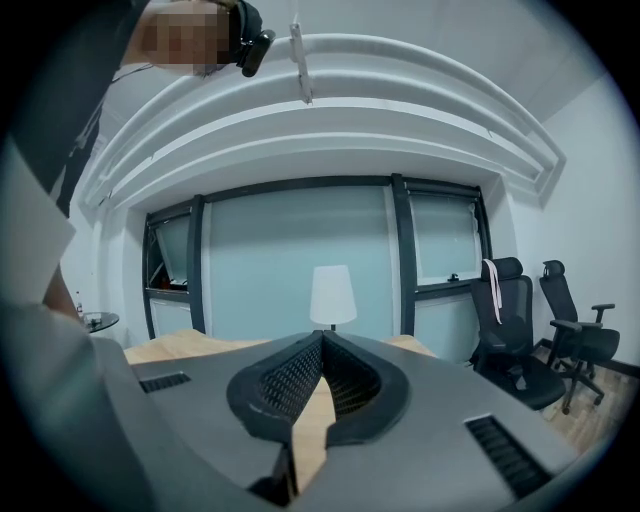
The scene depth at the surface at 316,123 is 71 centimetres.
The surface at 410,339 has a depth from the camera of 64 centimetres.
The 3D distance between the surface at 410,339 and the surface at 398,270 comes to 48 centimetres.
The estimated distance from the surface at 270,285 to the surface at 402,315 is 95 centimetres.
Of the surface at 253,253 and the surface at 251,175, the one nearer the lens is the surface at 251,175.
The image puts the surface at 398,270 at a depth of 99 centimetres.
